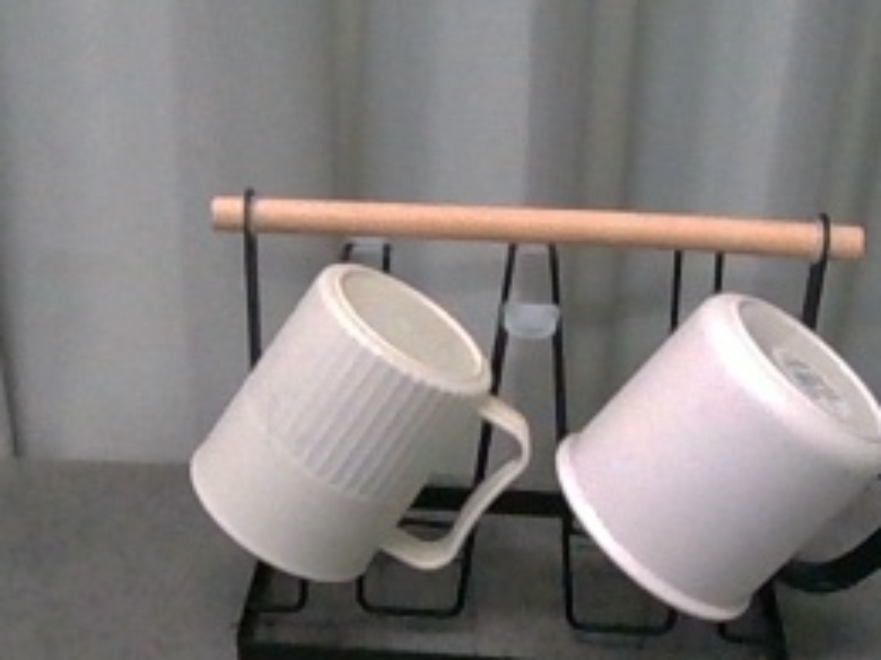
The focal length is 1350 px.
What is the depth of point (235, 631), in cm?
57.9
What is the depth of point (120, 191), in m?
0.630
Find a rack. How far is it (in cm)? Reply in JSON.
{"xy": [533, 610], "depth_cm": 58.9}
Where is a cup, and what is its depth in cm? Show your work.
Position in the image: (367, 390)
Endpoints: (282, 567), (454, 324)
Span in pixels = √((454 - 282)² + (567 - 324)²) = 298 px
True span ≈ 11.3 cm
Depth = focal length × true span / span in pixels = 1350 × 11.3 / 298 = 51.2 cm
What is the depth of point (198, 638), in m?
0.574
